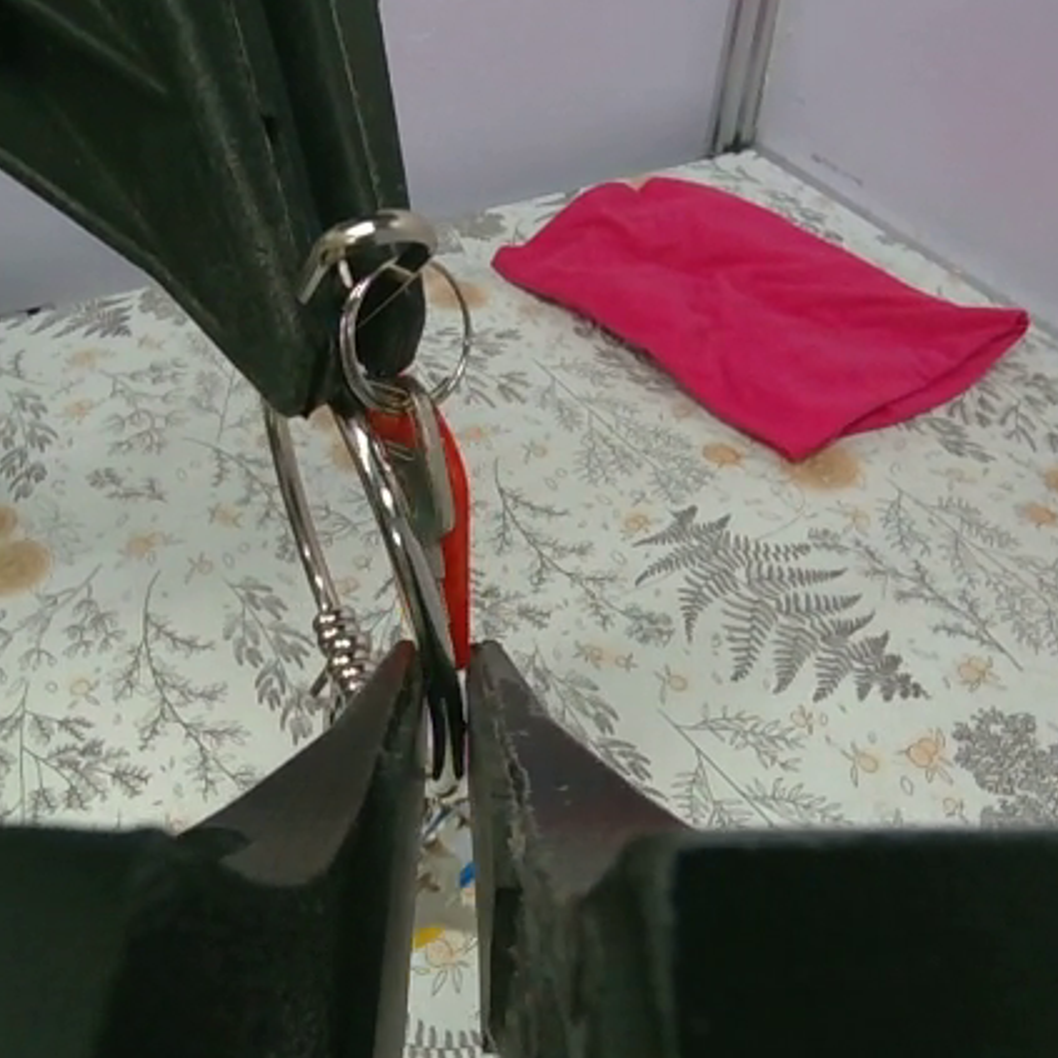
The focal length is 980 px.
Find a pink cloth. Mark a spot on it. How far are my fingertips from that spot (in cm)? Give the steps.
Where the fingertips would meet: pixel (449, 661), depth ≈ 14.9 cm
Pink cloth: pixel (799, 341), depth ≈ 62.8 cm
Ahead = object depth − fingertip depth = 62.8 − 14.9 = 47.9 cm
Right of the fingertips ≈ 22.2 cm
Down from the fingertips ≈ -14.6 cm
Straight-line distance = √(ahead² + right² + down²) = √(47.9² + 22.2² + (-14.6)²) = 54.8 cm
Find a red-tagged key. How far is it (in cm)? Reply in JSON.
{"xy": [391, 426], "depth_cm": 11.9}
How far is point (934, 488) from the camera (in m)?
0.550
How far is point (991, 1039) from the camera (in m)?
0.030
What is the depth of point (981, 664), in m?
0.461
